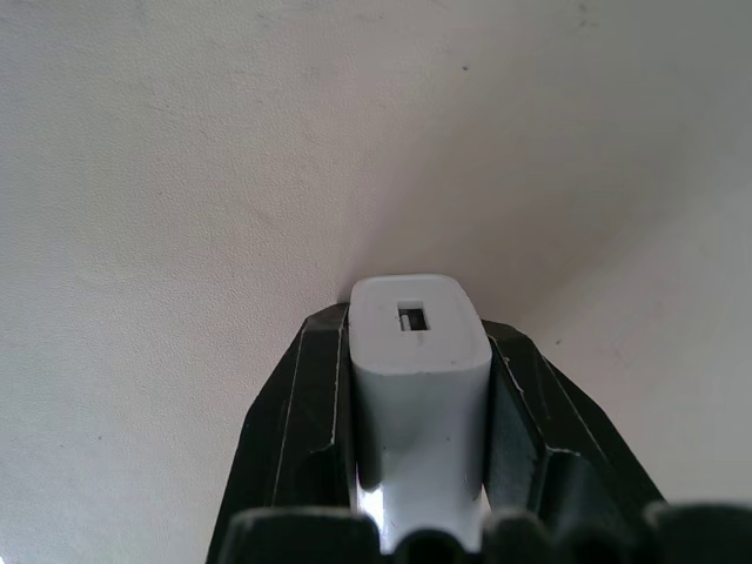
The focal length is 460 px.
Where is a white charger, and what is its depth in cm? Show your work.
Location: (418, 341)
Endpoints: (358, 414), (484, 412)
Span in the image = sqrt((484 - 358)^2 + (414 - 412)^2) = 126 px
Physical span ≈ 2.0 cm
Depth = focal length * physical span / span in the image = 460 * 2.0 / 126 = 7.3 cm
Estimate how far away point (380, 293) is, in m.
0.085
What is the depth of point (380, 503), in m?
0.080
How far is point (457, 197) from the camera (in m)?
0.089
